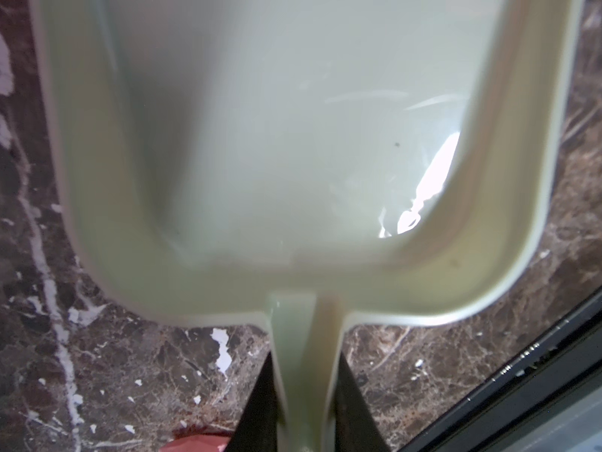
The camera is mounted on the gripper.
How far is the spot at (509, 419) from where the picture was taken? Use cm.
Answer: About 15.9 cm from the camera.
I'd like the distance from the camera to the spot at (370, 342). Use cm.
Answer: About 13.3 cm from the camera.
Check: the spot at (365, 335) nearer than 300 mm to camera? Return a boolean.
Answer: True
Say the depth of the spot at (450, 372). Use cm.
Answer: Looks like 14.2 cm.
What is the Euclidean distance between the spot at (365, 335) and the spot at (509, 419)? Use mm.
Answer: Looks like 118 mm.
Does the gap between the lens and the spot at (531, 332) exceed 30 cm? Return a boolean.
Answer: False
